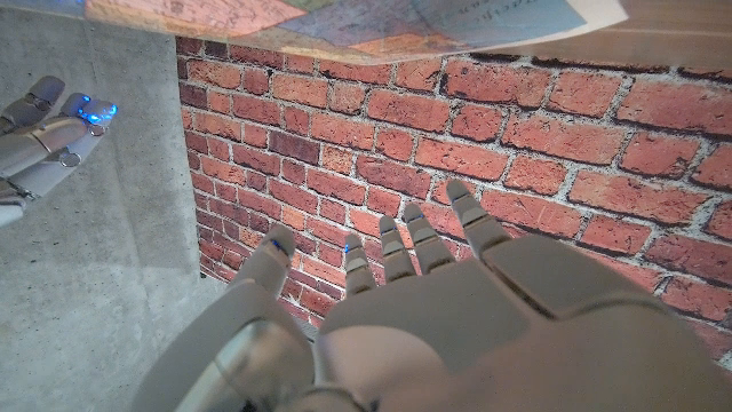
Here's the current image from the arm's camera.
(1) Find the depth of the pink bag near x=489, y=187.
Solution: There isn't a pink bag in this view.
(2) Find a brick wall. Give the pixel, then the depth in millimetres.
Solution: x=549, y=172, 483 mm
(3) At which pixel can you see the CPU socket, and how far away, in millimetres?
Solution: I can't answer that: there isn't a CPU socket in the photo.
